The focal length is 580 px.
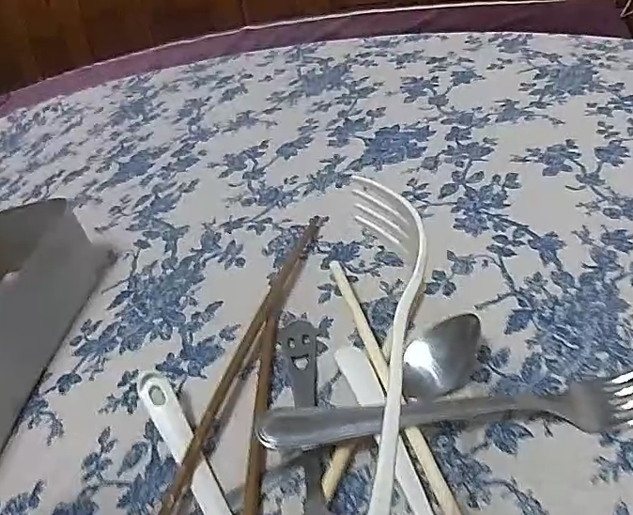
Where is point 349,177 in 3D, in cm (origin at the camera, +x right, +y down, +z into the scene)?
(2.1, -5.4, 38.7)

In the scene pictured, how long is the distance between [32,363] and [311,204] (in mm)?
195

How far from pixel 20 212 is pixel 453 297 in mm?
296

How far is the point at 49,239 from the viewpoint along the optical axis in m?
0.321

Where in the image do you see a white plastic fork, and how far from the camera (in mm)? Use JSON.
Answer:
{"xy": [406, 292], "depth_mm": 267}

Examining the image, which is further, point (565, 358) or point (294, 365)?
point (294, 365)

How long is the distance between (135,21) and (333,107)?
46.34 inches

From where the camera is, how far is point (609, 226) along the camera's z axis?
0.295 m

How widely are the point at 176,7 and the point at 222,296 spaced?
4.212ft

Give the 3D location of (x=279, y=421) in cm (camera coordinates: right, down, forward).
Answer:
(-1.5, 6.2, 21.5)

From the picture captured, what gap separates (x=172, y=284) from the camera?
0.340m

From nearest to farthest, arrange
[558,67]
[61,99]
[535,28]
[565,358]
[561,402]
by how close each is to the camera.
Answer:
1. [561,402]
2. [565,358]
3. [558,67]
4. [61,99]
5. [535,28]

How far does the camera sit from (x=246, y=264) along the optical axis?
0.336 m

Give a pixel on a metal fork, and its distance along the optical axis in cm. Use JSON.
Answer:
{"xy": [561, 405], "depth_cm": 20.9}

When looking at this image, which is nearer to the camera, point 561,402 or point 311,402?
point 561,402

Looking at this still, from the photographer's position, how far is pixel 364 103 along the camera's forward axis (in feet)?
1.581

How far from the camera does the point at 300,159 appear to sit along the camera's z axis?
423 mm

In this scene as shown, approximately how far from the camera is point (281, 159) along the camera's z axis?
0.432m

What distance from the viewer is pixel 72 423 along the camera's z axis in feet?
0.888
